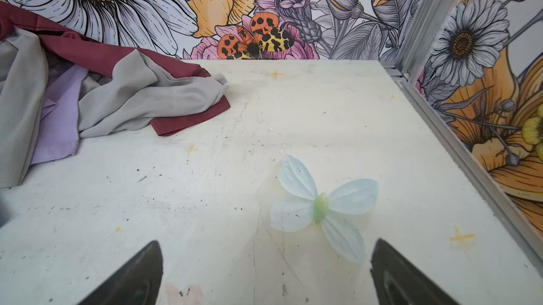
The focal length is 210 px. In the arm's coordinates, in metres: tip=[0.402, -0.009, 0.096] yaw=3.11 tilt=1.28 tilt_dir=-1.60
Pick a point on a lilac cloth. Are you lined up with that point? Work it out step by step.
Lilac cloth: at (59, 136)
Where the gripper would land if lowered straight down: (265, 298)
Error right in the picture ≈ -0.245 m
Error up in the picture ≈ 0.146 m
Picture right, in the arm's axes = (cos(yaw), sin(yaw)) = (cos(3.11), sin(3.11)) = (-1.000, 0.032)
Picture up, in the arm's axes = (-sin(yaw), cos(yaw)) = (-0.032, -1.000)
Move = error right × picture right + error up × picture up = -0.245 × (-1.000, 0.032) + 0.146 × (-0.032, -1.000) = (0.240, -0.154) m
Goal = tip + move = (0.402, -0.009) + (0.240, -0.154) = (0.642, -0.163) m
Length of the move = √(0.240² + (-0.154)²) = 0.285 m
Lined up (within 0.02 m)? 0.285 ≥ 0.02, so no
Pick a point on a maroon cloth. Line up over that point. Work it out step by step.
Maroon cloth: at (67, 43)
Where the gripper would land if lowered straight down: (265, 298)
Error right in the picture ≈ -0.265 m
Error up in the picture ≈ 0.252 m
Picture right, in the arm's axes = (cos(yaw), sin(yaw)) = (cos(3.11), sin(3.11)) = (-1.000, 0.032)
Picture up, in the arm's axes = (-sin(yaw), cos(yaw)) = (-0.032, -1.000)
Move = error right × picture right + error up × picture up = -0.265 × (-1.000, 0.032) + 0.252 × (-0.032, -1.000) = (0.257, -0.260) m
Goal = tip + move = (0.402, -0.009) + (0.257, -0.260) = (0.659, -0.269) m
Length of the move = √(0.257² + (-0.260)²) = 0.366 m
Already lined up (within 0.02 m)? 0.366 ≥ 0.02, so no
